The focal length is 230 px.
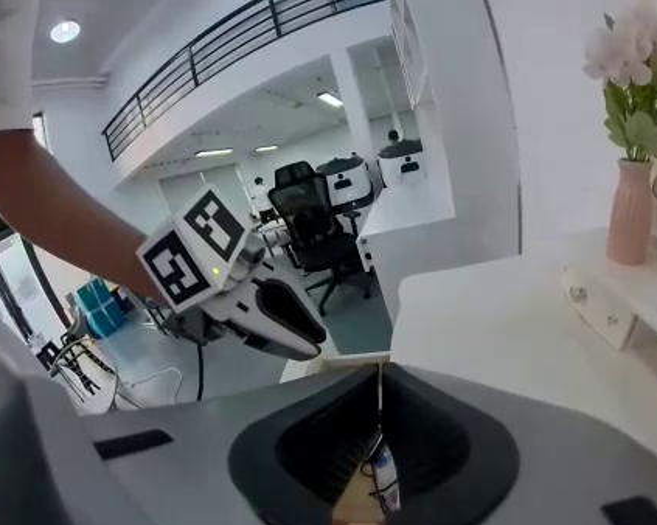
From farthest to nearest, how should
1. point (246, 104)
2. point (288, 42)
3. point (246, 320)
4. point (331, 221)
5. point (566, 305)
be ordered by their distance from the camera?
point (246, 104) > point (288, 42) > point (331, 221) > point (566, 305) > point (246, 320)

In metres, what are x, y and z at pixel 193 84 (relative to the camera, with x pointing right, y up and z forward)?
(-2.327, 2.766, 3.157)

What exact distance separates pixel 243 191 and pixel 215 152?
1.17 m

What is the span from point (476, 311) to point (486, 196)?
546 mm

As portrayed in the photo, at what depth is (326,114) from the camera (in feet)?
15.23

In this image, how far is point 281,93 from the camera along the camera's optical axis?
350.5 cm

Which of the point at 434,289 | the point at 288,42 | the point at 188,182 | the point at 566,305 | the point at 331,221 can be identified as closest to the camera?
the point at 566,305

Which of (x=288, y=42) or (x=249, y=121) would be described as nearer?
(x=288, y=42)

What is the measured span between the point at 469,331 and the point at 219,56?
14.845ft

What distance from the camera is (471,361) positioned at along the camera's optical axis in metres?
0.27

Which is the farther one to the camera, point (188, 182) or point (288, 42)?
point (188, 182)

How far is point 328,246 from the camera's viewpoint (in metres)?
1.96

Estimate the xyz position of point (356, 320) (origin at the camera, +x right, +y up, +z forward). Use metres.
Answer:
(0.191, -0.418, 1.668)

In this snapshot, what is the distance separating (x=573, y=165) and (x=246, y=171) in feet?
21.12

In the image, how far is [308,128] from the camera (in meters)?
4.96

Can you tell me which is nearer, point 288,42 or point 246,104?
point 288,42

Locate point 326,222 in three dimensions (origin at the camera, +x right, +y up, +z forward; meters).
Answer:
(-0.019, 0.353, 2.117)

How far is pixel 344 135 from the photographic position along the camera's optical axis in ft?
16.59

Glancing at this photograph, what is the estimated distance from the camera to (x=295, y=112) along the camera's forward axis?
4256 millimetres

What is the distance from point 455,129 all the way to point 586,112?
420mm

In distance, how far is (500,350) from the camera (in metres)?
0.26

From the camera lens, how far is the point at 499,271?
40.1cm

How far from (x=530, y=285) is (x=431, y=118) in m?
1.22
